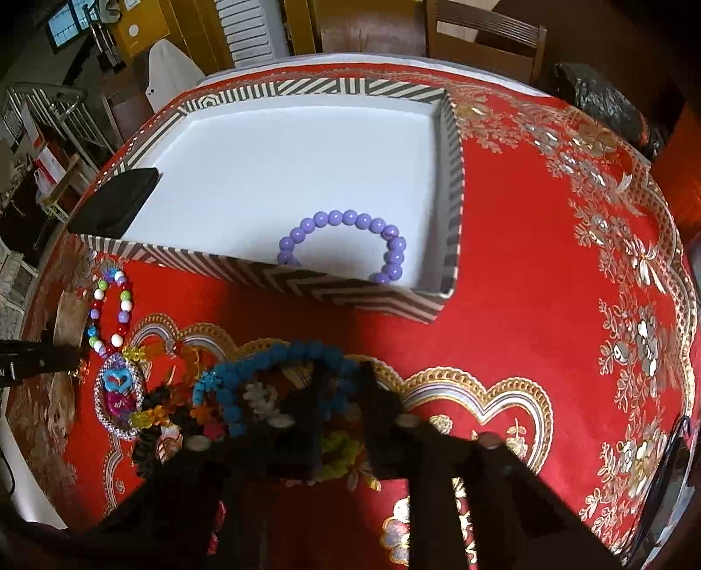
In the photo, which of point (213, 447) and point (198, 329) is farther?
point (198, 329)

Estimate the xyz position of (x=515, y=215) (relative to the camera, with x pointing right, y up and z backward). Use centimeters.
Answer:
(13.3, 6.3, -16.2)

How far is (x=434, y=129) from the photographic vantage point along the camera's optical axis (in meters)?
0.207

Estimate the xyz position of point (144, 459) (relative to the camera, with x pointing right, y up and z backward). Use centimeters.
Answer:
(-11.8, -9.7, -10.9)

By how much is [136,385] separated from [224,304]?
83 mm

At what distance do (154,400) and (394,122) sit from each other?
296 mm

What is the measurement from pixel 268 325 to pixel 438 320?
93 millimetres

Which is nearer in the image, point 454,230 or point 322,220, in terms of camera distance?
point 454,230

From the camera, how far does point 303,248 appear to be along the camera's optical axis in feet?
0.528

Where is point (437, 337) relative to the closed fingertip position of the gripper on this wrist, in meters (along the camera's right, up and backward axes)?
(0.051, 0.016, -0.005)

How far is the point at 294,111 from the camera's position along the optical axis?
9.40 inches

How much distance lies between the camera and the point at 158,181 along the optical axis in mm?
220

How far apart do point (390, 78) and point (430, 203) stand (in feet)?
0.890

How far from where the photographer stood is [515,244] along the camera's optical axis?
0.500 ft

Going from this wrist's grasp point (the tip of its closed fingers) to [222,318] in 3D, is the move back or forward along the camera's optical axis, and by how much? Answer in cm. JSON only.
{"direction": "forward", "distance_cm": 2.1}

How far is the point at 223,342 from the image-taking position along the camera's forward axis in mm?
143

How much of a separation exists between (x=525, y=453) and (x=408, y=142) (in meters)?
0.242

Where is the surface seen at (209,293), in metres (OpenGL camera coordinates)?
(-0.083, 0.004, -0.158)

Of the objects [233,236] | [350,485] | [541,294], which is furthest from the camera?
[233,236]

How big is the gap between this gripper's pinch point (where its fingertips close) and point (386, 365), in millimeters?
23

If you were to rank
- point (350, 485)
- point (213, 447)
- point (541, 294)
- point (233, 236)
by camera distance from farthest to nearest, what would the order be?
point (233, 236) → point (541, 294) → point (350, 485) → point (213, 447)

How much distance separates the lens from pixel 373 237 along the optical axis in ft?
0.523

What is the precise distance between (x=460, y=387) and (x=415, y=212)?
111 millimetres

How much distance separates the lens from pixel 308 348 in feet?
0.423

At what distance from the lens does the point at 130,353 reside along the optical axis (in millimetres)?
137

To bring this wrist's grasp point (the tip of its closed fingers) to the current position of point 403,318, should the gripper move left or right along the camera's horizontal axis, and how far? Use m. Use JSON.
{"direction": "right", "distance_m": 0.033}

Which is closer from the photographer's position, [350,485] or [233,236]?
[350,485]
